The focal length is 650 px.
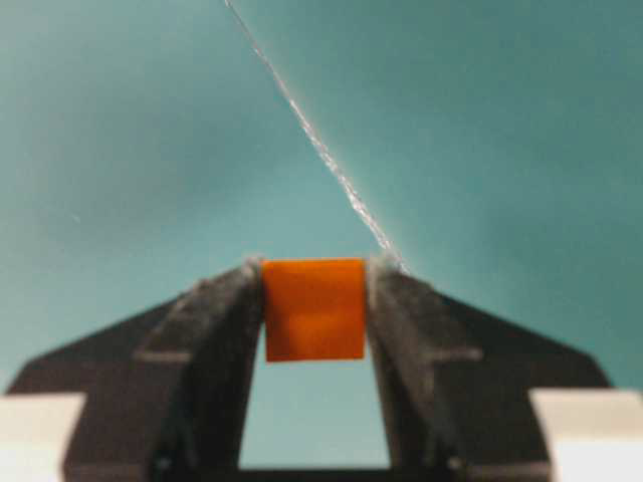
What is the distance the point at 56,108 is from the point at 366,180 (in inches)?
6.24

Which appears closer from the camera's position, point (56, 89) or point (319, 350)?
point (319, 350)

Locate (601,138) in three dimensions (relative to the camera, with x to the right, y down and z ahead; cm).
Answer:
(13.5, -5.3, 31.0)

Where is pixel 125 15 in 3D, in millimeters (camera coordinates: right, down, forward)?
(-99, -121, 336)

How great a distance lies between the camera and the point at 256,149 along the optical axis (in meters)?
0.329

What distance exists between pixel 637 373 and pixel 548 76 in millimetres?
146

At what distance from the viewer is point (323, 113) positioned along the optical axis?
0.329m

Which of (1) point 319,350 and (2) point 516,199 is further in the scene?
(2) point 516,199

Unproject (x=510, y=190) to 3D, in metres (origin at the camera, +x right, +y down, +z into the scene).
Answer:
(0.091, -0.028, 0.308)

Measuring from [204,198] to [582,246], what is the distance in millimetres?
182

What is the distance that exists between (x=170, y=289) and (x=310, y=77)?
0.127m

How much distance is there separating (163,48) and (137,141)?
51 mm

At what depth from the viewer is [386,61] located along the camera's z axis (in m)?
0.319

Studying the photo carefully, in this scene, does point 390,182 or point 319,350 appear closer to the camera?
point 319,350

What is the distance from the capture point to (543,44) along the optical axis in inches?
12.51

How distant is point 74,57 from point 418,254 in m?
0.200

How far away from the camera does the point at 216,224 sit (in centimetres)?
32.2

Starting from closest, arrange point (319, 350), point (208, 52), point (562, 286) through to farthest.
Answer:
point (319, 350), point (562, 286), point (208, 52)

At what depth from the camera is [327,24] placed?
32.6 cm

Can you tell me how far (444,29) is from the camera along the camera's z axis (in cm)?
31.9

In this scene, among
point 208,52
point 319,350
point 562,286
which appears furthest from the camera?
point 208,52

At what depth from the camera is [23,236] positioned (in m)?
0.315

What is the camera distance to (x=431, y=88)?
31.5cm
